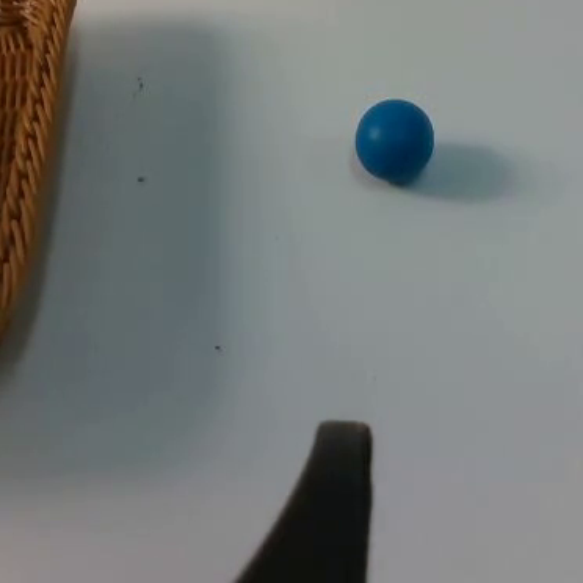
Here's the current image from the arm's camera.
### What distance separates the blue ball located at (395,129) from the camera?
It's 47.5 centimetres away.

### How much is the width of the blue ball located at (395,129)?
I'd put it at 4.0 centimetres.

